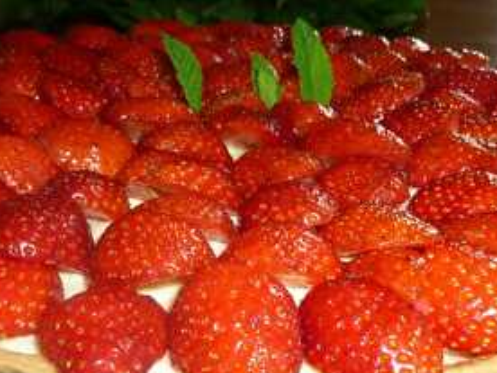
How far away does the strawberry seen at (x=470, y=298) sit from the point where this was shot?
A) 57 centimeters
B) 25 centimeters
C) 38 centimeters
C
Which one's nearer, the leaf seen at (x=312, y=63) or the surface at (x=224, y=366)?
A) the leaf seen at (x=312, y=63)
B) the surface at (x=224, y=366)
B
I need to know: is the surface at (x=20, y=164) nearer the camera than the surface at (x=243, y=89) is?
A) No
B) Yes
B
Find the depth of the surface at (x=393, y=105).
A) 116 centimeters
B) 77 centimeters
C) 51 centimeters
D) 34 centimeters
C
How far off is the strawberry seen at (x=470, y=298) from the surface at (x=393, y=105)?
A) 15 centimeters
B) 23 centimeters
A
